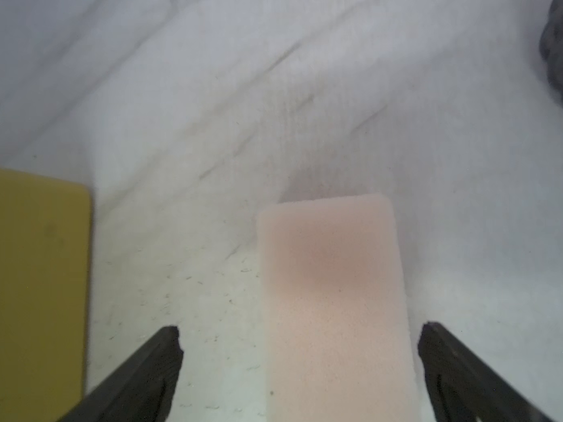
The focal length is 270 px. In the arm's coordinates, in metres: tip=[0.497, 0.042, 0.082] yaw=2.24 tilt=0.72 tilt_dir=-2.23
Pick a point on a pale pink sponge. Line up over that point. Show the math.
Pale pink sponge: pixel (341, 376)
Where the gripper would land: (315, 315)
Error right in the image ≈ 0.011 m
Error up in the image ≈ -0.024 m
Image right, in the arm's axes = (cos(yaw), sin(yaw)) = (cos(2.24), sin(2.24)) = (-0.620, 0.784)
Image up, in the arm's axes = (-sin(yaw), cos(yaw)) = (-0.784, -0.620)
Move = error right · image right + error up · image up = 0.011 · (-0.620, 0.784) + (-0.024) · (-0.784, -0.620) = (0.012, 0.024) m
Goal = tip + move = (0.497, 0.042) + (0.012, 0.024) = (0.509, 0.066) m
Distance to move = √(0.012² + 0.024²) = 0.027 m
Already lined up (within 0.02 m)? 0.027 ≥ 0.02, so no
